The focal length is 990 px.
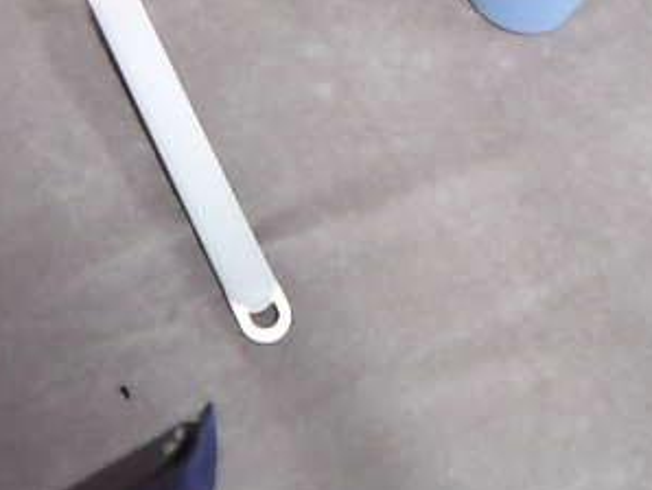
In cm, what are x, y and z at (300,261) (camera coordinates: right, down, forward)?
(-1.0, 0.6, 39.9)

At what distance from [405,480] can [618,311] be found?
4.64 inches

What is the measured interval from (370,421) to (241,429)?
46 mm

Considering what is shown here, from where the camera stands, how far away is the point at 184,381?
1.216ft

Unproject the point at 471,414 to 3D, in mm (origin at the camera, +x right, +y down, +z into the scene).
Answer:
(55, 65, 376)

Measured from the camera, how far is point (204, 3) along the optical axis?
17.93 inches

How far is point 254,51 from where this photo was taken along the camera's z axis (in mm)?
447

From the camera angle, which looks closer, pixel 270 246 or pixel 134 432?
pixel 134 432

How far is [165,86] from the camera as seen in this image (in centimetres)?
40.4

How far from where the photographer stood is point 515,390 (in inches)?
15.07

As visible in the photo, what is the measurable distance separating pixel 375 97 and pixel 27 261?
15.8 cm

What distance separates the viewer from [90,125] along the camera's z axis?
1.370ft

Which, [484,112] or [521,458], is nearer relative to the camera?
[521,458]

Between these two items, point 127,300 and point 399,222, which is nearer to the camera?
point 127,300

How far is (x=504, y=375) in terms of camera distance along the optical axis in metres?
0.39

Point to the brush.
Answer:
(145, 44)

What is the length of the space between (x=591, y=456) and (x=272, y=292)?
0.452ft

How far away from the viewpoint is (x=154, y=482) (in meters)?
0.11
